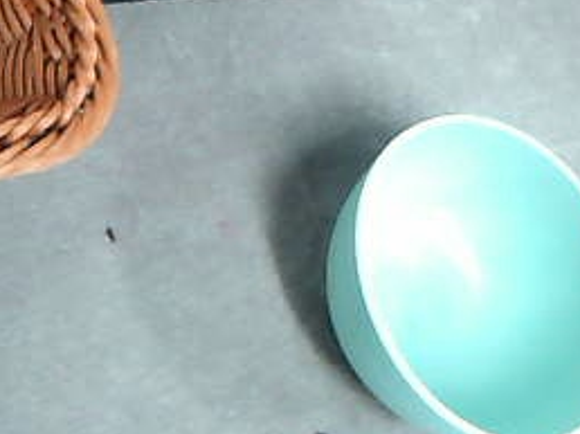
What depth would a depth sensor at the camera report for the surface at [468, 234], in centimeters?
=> ~42.5 cm.
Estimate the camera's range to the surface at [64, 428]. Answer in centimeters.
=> ~31.9 cm.
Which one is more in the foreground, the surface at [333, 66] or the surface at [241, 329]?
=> The surface at [241, 329].
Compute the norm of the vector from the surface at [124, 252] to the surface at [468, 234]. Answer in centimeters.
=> ~15.1 cm.
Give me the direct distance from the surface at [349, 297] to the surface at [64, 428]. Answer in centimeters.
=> ~10.1 cm.
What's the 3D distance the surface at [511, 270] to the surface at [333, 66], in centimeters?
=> ~11.2 cm.
